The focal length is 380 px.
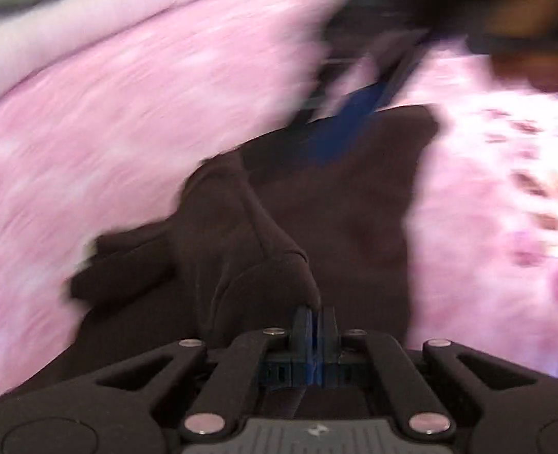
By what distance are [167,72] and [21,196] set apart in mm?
273

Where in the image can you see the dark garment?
[335, 222]

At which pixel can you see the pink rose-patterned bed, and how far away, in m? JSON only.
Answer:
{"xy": [130, 99], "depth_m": 0.474}

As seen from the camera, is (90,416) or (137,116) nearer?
(90,416)

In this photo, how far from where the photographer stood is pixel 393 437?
5.7 cm

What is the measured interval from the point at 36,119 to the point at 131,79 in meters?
0.151

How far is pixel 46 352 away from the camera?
252 millimetres

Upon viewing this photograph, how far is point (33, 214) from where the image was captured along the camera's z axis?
0.345 m

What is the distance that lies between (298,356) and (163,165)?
0.331 metres

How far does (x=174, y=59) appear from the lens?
54.4 centimetres

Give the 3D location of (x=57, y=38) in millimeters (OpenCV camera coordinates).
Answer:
(-393, -323, 534)

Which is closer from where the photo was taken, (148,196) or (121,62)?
(148,196)

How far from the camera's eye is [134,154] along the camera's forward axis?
0.403 m

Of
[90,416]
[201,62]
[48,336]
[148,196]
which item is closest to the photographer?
[90,416]

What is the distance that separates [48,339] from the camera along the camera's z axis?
0.851 feet

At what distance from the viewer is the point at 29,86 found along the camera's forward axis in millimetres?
507

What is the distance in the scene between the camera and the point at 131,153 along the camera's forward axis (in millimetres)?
403

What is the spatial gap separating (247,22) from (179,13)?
15.4cm

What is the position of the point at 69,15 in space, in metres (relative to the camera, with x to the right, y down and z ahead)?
(-0.380, -0.368, 0.536)
